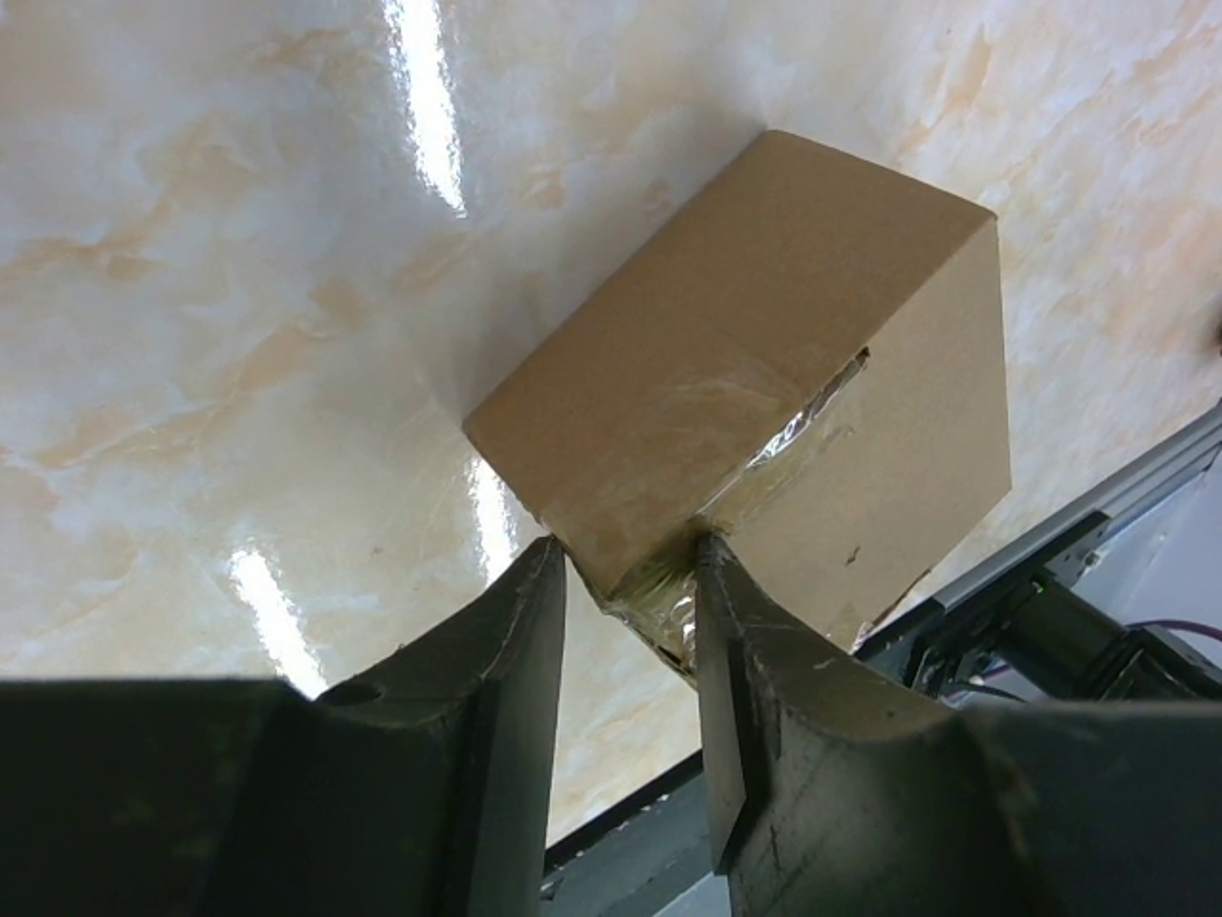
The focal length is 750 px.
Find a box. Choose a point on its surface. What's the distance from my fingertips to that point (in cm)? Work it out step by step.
Where the fingertips would meet: pixel (625, 556), depth: about 14.9 cm
Box: pixel (816, 300), depth: about 14.1 cm
Ahead = object depth - fingertip depth = 14.1 - 14.9 = -0.8 cm
Right of the fingertips: about 3.6 cm
Down from the fingertips: about -4.9 cm
Distance = sqrt(ahead^2 + right^2 + down^2) = sqrt((-0.8)^2 + 3.6^2 + (-4.9)^2) = 6.1 cm
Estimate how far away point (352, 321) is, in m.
0.141
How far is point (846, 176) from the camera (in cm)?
15.2
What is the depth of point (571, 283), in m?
0.166
